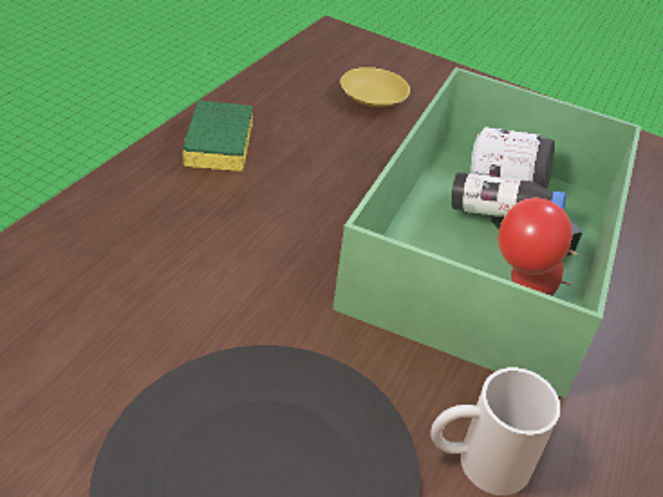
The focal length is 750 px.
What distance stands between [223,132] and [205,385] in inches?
15.14

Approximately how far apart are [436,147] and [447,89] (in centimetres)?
10.1

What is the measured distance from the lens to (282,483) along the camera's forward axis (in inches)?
26.09

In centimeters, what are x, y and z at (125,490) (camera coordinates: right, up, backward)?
(-16.3, -19.3, -64.2)

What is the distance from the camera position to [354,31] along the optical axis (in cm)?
130.8

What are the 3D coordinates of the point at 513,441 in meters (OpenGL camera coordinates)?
(0.151, -0.160, -0.617)

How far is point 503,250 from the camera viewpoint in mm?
775

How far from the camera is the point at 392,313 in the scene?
0.785 m

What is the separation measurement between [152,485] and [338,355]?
21.4cm

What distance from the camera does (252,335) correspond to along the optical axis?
78.5 centimetres

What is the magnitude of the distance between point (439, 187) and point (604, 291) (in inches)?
13.33

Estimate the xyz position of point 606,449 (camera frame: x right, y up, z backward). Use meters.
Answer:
(0.266, -0.195, -0.714)

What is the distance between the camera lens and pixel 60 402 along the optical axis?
712mm

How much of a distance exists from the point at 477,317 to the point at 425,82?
575 millimetres

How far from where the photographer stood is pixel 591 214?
3.218 feet

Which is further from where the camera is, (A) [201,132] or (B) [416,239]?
(A) [201,132]

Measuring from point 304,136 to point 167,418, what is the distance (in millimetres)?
483

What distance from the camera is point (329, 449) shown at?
690 mm

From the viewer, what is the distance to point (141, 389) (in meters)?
0.728
